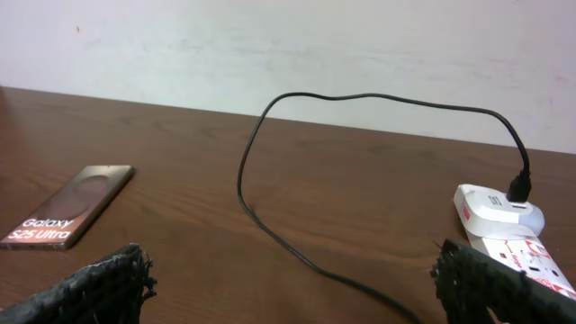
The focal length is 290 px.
the phone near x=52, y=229 horizontal side vs hand: Left
forward reach from the jaw tips to the phone: 19.0 centimetres
